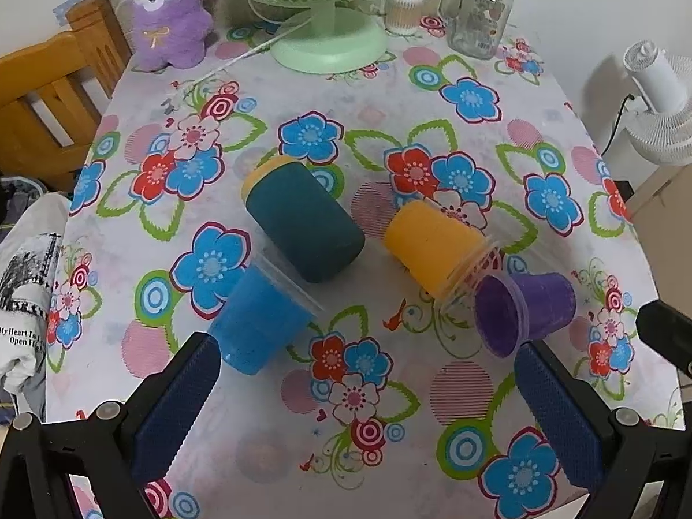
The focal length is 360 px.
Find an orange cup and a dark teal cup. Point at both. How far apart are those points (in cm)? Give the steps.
Orange cup: at (434, 247), depth ≈ 27.3 cm
Dark teal cup: at (304, 230), depth ≈ 28.6 cm
Offset in the image plane ≈ 10.4 cm
Depth offset = 28.6 − 27.3 = 1.3 cm
Total distance = √(offset in the image plane² + depth offset²) = √(10.4² + 1.3²) = 10.5 cm
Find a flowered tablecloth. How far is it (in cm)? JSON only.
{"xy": [478, 96], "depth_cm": 44.4}
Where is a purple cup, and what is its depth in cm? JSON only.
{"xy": [527, 310], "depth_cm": 24.0}
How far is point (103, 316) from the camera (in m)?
0.285
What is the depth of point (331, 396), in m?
0.273
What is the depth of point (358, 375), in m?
0.282
